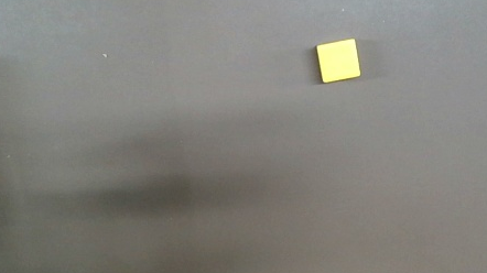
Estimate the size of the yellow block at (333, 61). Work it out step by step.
Real size ≈ 4.9 cm
Edge pixels: (320, 64), (357, 57)
Size in the image = √((357 − 320)² + (64 − 57)²) = 38 px
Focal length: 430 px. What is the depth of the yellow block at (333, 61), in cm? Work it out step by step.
Distance = focal length × real size ÷ size in the image = 430 × 4.9 ÷ 38 = 55.4 cm
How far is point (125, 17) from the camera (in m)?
0.597
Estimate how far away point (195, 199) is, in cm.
65.6
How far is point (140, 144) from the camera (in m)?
0.640
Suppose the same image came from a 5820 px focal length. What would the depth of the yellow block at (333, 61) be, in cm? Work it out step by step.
Distance = focal length × real size ÷ size in the image = 5820 × 4.9 ÷ 38 = 750.5 cm
